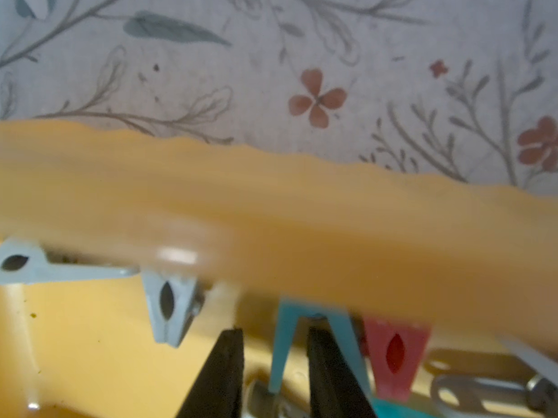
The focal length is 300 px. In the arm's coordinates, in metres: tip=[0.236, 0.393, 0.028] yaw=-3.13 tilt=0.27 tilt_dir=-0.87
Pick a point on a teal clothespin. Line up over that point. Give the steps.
Teal clothespin: pixel (342, 330)
Where the gripper would land: (276, 346)
Gap right in the picture ≈ 0.020 m
Gap up in the picture ≈ 0.012 m
Picture right, in the arm's axes = (cos(yaw), sin(yaw)) = (cos(-3.13), sin(-3.13)) = (-1.000, -0.012)
Picture up, in the arm's axes = (-sin(yaw), cos(yaw)) = (0.012, -1.000)
Move = gap right · picture right + gap up · picture up = 0.020 · (-1.000, -0.012) + 0.012 · (0.012, -1.000) = (-0.020, -0.012) m
Target = tip + move = (0.236, 0.393) + (-0.020, -0.012) = (0.216, 0.381) m
Distance to move = √((-0.020)² + (-0.012)²) = 0.023 m
Already lined up (within 0.02 m)? 0.023 ≥ 0.02, so no
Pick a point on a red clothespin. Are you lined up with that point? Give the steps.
Red clothespin: pixel (396, 341)
Where the gripper would land: (276, 346)
Gap right in the picture ≈ 0.035 m
Gap up in the picture ≈ 0.009 m
Picture right, in the arm's axes = (cos(yaw), sin(yaw)) = (cos(-3.13), sin(-3.13)) = (-1.000, -0.012)
Picture up, in the arm's axes = (-sin(yaw), cos(yaw)) = (0.012, -1.000)
Move = gap right · picture right + gap up · picture up = 0.035 · (-1.000, -0.012) + 0.009 · (0.012, -1.000) = (-0.035, -0.009) m
Target = tip + move = (0.236, 0.393) + (-0.035, -0.009) = (0.201, 0.384) m
Distance to move = √((-0.035)² + (-0.009)²) = 0.036 m
Lined up (within 0.02 m)? 0.036 ≥ 0.02, so no
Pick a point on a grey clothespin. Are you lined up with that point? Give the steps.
Grey clothespin: pixel (20, 262)
Where the gripper would land: (276, 346)
Gap right in the picture ≈ -0.083 m
Gap up in the picture ≈ 0.023 m
Picture right, in the arm's axes = (cos(yaw), sin(yaw)) = (cos(-3.13), sin(-3.13)) = (-1.000, -0.012)
Picture up, in the arm's axes = (-sin(yaw), cos(yaw)) = (0.012, -1.000)
Move = gap right · picture right + gap up · picture up = -0.083 · (-1.000, -0.012) + 0.023 · (0.012, -1.000) = (0.083, -0.022) m
Target = tip + move = (0.236, 0.393) + (0.083, -0.022) = (0.319, 0.371) m
Distance to move = √(0.083² + (-0.022)²) = 0.086 m
Lined up (within 0.02 m)? 0.086 ≥ 0.02, so no
